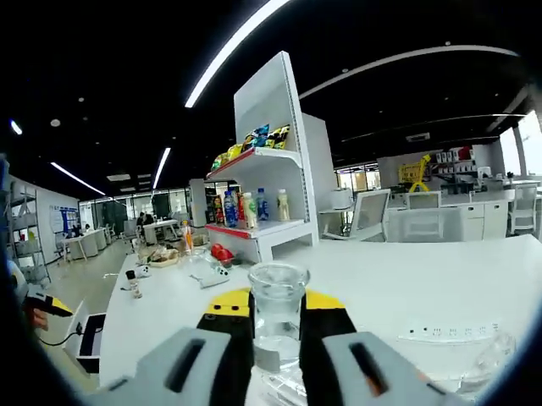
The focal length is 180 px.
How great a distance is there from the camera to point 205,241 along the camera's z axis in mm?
1346

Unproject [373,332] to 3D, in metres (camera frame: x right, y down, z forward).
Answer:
(0.206, 0.278, 0.268)

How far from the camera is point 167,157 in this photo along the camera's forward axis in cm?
450.9

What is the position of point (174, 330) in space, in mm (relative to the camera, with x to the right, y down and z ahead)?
(-277, 337, 325)

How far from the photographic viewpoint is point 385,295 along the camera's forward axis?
0.390m

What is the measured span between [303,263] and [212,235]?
26.93 inches

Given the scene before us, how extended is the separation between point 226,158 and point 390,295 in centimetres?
112.5

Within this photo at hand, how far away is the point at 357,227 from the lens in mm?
1252

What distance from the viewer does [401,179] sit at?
199.8 centimetres

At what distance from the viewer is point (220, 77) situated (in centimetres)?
199.2

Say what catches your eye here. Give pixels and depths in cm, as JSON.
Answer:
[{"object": "reagent bottle", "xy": [278, 315], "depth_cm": 9.3}]

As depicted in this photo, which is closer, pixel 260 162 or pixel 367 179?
pixel 260 162

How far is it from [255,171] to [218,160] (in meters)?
0.330

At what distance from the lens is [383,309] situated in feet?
1.103

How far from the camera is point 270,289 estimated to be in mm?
89

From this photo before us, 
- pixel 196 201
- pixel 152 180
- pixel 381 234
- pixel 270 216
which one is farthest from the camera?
pixel 196 201

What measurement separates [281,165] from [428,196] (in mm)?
1644

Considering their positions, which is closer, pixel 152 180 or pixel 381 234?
pixel 381 234
